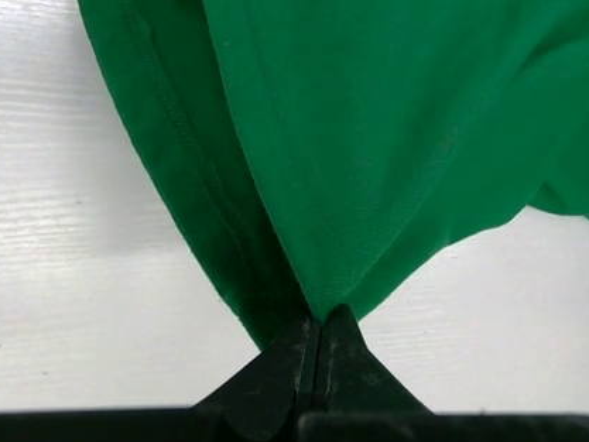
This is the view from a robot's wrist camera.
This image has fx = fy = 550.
### camera to the spot at <331, 182> distance pls
(Unit: cm)
Somewhere near 25.3 centimetres.

### Estimate the real-world distance between the spot at <454, 153> and the spot at <367, 240>. (Unit: cm)
Around 6.4 centimetres.

### Hey, which is nearer the camera, the spot at <367, 240> or the spot at <434, 277>?
Going with the spot at <367, 240>.

### The spot at <201, 116> is how far from the camera? (Unit: cm)
Maybe 24.5 centimetres.

### For this image, determine the depth of the spot at <454, 153>. (Unit: cm)
Approximately 27.0 centimetres.

### how far away is the spot at <57, 43> from the camera in this shot
(Unit: cm)
Close to 23.7 centimetres.

